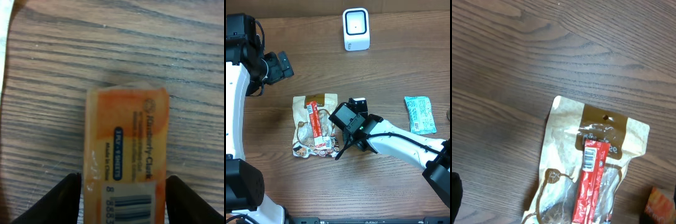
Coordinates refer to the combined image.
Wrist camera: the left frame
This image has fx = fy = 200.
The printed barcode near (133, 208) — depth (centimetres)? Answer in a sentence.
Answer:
The camera is separated from the printed barcode near (133, 208) by 7.5cm.
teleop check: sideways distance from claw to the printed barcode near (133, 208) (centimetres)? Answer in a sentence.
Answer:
Centering the tool tip on the printed barcode near (133, 208) calls for a sideways translation of 0.4cm right.
